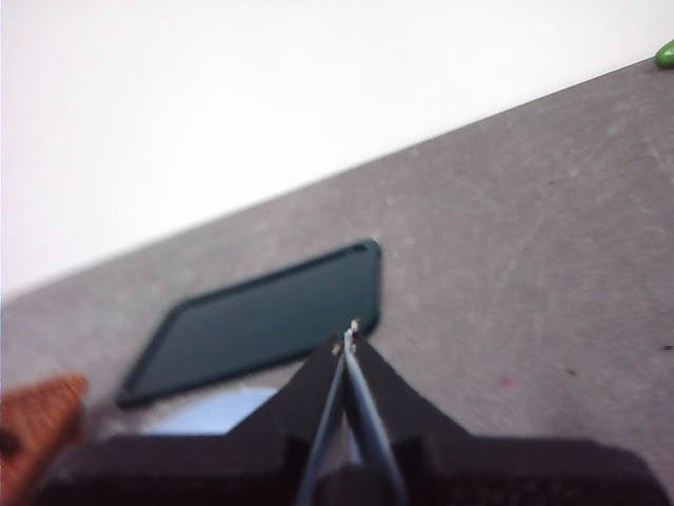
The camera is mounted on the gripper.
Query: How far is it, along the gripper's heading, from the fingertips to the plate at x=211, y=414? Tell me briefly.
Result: The plate at x=211, y=414: 0.179m.
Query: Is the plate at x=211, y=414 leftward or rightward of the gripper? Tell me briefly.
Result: Easy: left.
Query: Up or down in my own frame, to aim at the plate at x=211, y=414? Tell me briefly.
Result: Looks like down.
